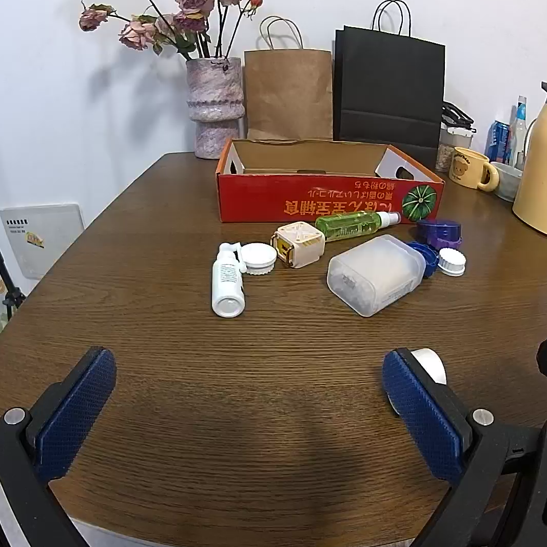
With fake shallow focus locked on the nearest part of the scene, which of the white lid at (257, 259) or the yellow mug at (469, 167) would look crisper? The white lid.
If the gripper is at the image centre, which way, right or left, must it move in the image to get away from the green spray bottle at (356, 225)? Left.
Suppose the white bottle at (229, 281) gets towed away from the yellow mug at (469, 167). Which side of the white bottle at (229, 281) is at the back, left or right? Right.
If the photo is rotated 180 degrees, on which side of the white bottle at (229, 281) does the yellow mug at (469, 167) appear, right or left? Left.
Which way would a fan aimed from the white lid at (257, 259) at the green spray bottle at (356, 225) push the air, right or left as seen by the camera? Right.
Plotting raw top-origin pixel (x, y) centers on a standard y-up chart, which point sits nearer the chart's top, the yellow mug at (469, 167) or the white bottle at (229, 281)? The white bottle.
